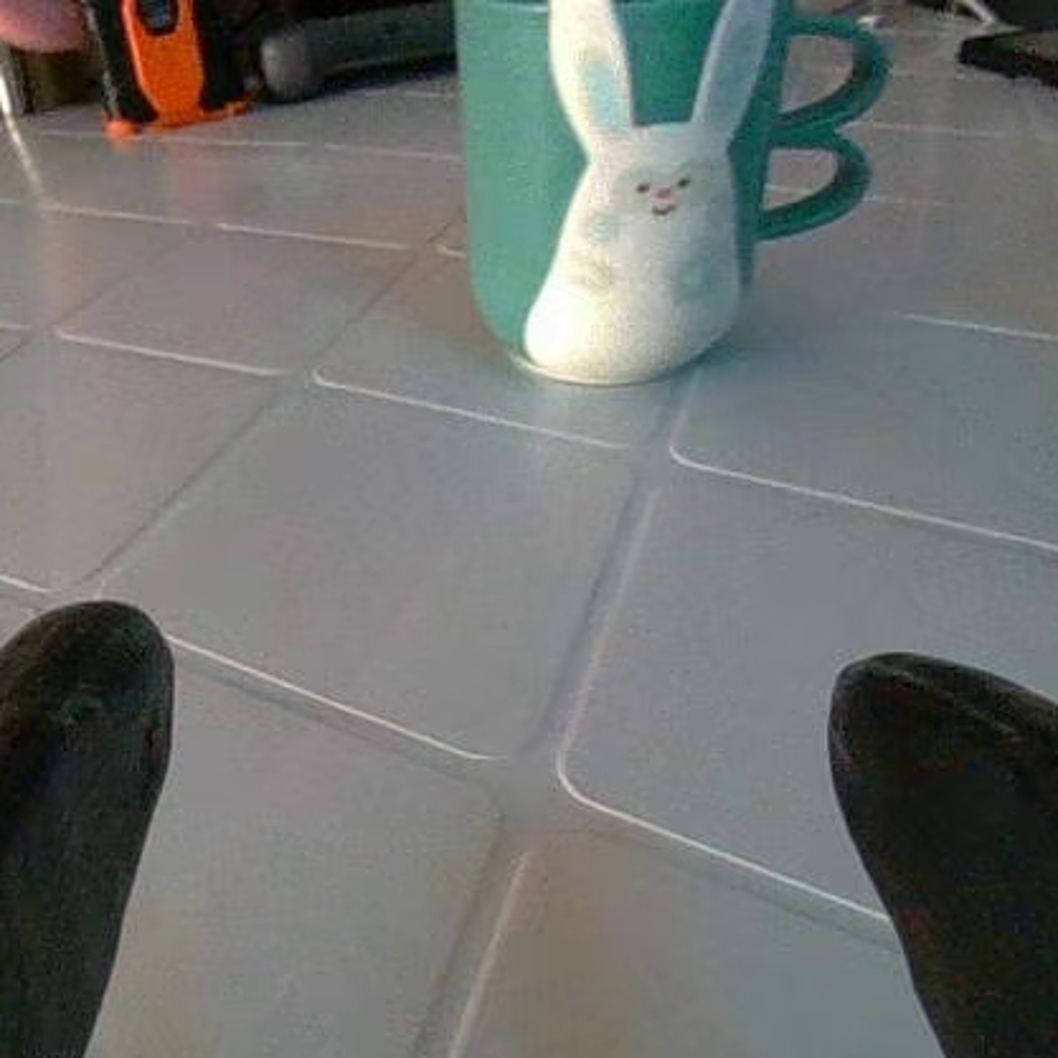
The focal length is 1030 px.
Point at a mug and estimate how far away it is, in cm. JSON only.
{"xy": [643, 178], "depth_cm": 22.5}
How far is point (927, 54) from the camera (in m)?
0.55
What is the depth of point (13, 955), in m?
0.07
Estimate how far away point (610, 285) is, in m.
0.24
